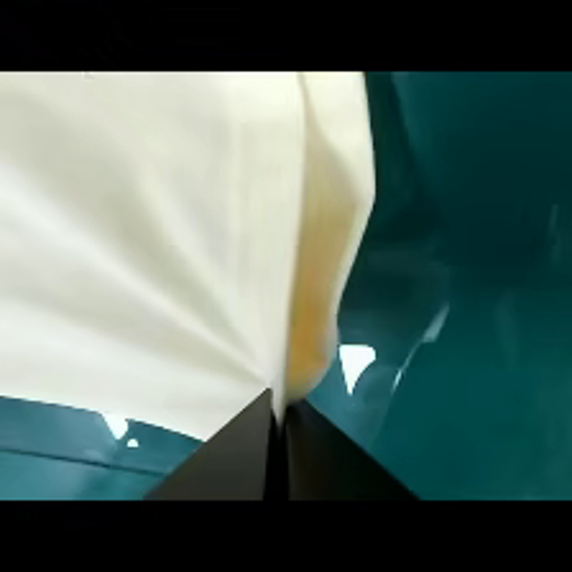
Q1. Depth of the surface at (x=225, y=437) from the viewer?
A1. About 5.2in.

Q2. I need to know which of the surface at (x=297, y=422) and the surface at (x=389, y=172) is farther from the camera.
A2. The surface at (x=389, y=172).

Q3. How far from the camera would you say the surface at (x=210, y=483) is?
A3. About 4.3in.

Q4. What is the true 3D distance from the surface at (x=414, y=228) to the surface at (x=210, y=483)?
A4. About 4.1in.

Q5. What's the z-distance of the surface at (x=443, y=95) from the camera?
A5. About 5.8in.

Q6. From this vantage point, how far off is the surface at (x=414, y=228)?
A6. About 6.8in.

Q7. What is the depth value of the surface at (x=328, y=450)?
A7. About 4.8in.

